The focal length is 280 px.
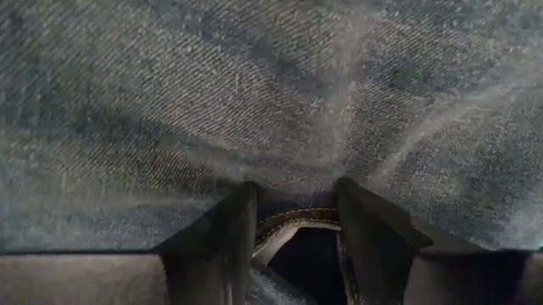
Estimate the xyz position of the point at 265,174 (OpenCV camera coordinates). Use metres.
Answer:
(-0.001, 0.008, 0.103)

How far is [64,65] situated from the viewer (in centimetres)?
7.2

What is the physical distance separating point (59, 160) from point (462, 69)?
13.6 cm

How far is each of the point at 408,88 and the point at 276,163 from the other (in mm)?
53

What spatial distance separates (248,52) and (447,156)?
0.290 ft

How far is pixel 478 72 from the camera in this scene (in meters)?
0.09

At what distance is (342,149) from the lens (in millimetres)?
104

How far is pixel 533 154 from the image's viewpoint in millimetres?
112

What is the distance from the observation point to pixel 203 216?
0.245 ft

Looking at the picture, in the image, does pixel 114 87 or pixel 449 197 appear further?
pixel 449 197

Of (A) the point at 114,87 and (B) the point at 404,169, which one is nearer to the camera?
(A) the point at 114,87

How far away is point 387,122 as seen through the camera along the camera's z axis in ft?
0.33

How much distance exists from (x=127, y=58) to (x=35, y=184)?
0.182 feet

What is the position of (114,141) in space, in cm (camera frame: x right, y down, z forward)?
(-4.9, -0.4, 8.7)

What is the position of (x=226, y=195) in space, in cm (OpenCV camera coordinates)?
(-1.7, 1.6, 10.6)

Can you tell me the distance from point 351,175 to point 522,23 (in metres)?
0.07

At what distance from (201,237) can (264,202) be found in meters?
0.05

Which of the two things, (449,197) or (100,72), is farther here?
(449,197)

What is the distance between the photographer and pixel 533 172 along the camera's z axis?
4.55 inches

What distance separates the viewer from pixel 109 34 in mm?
70

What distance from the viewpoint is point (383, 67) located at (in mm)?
90
